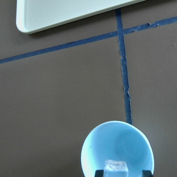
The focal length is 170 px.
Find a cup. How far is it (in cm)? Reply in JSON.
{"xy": [117, 147], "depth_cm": 24.1}
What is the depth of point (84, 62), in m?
0.302
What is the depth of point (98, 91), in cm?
28.4
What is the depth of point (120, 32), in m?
0.291
